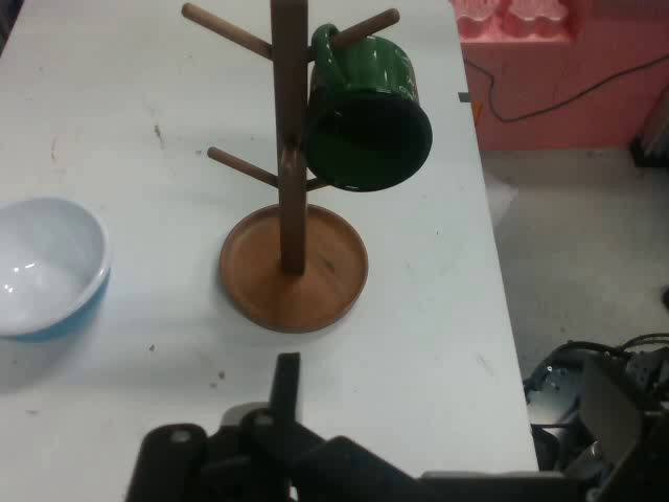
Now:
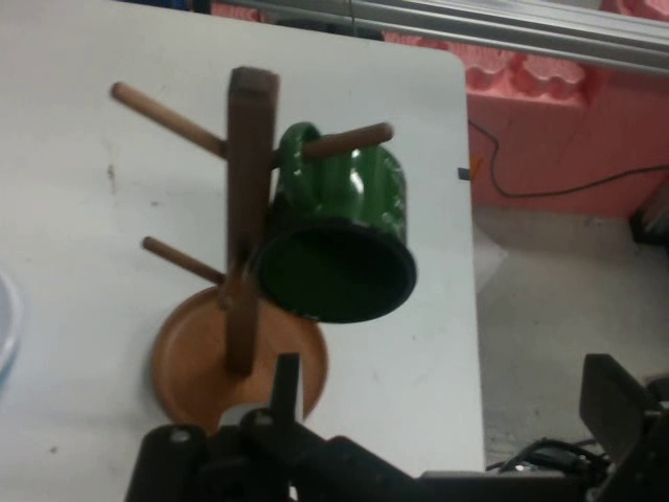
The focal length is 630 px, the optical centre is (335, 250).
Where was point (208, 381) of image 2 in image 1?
[268, 282]
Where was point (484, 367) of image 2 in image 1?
[507, 295]
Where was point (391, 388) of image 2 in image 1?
[422, 274]
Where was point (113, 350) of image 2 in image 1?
[185, 269]
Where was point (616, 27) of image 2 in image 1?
out of view
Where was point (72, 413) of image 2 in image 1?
[161, 319]
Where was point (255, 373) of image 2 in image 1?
[307, 272]
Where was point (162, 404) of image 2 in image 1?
[234, 302]
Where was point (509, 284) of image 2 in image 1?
[522, 219]
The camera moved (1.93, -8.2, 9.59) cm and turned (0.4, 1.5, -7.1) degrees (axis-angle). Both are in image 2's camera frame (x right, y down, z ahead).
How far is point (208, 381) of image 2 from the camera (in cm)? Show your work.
In image 1: (268, 282)
Lens distortion: small
Without the rotation = (268, 282) rotated by (-0.4, -1.5, 7.1) degrees = (248, 277)
Shift in y = 277 - 381 = -104 px
Pixels from centre = 277 - 250 = 27 px
Depth = (focal length · move down - pixels from centre · move ahead) / shift = (630 · (-8.2) - 27 · 9.59) / (-104) = (-5166 - 258.93) / (-104) = -5424.93 / (-104) = 52.2 cm
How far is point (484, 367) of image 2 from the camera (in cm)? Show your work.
In image 1: (507, 295)
Lens distortion: small
Without the rotation = (507, 295) rotated by (-0.4, -1.5, 7.1) degrees = (482, 319)
Shift in y = 319 - 367 = -48 px
Pixels from centre = 319 - 250 = 69 px
Depth = (focal length · move down - pixels from centre · move ahead) / shift = (630 · (-8.2) - 69 · 9.59) / (-48) = (-5166 - 661.71) / (-48) = -5827.71 / (-48) = 121.4 cm
